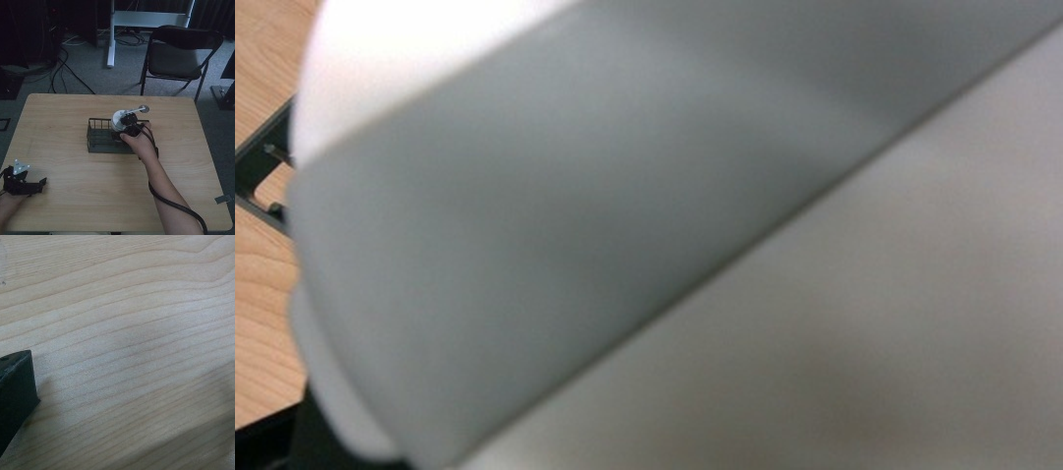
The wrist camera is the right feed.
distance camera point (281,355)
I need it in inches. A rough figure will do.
It's about 8 inches away.
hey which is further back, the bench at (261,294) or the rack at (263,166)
I'd go with the bench.
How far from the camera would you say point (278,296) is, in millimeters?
Maybe 211 millimeters.
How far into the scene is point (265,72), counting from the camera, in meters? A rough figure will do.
Its depth is about 0.27 meters.
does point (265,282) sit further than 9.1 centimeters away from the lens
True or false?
True
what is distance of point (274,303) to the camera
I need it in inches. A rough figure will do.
That's 8 inches.
